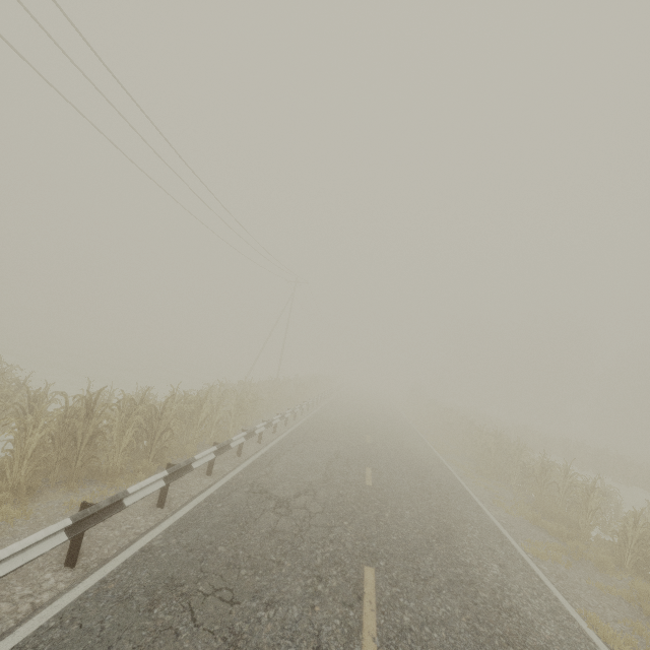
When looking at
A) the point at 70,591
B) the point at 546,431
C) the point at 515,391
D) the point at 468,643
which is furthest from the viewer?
the point at 515,391

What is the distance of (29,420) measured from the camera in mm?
6703

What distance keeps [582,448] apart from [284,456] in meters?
27.0

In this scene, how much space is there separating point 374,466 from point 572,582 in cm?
581

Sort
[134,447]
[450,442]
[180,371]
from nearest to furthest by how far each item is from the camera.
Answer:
1. [134,447]
2. [450,442]
3. [180,371]

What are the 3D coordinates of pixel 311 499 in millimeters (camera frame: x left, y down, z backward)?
(330, 4195, -7828)

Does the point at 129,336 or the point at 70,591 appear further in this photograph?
the point at 129,336

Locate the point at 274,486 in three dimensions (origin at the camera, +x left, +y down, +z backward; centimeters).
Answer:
(127, 408, -820)

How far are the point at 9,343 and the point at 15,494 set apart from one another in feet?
107

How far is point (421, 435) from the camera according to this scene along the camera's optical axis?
848 inches

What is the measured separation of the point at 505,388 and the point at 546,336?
10357mm

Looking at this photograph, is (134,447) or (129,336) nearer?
(134,447)

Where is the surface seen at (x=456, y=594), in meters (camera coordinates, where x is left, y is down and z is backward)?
(-2.16, 4.42, -5.33)

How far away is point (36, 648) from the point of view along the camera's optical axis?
10.7ft

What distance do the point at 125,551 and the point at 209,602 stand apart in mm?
1701

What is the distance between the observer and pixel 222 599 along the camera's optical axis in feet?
14.0

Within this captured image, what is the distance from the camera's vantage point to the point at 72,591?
13.2ft

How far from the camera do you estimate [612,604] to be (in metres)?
6.48

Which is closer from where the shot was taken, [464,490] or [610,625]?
[610,625]
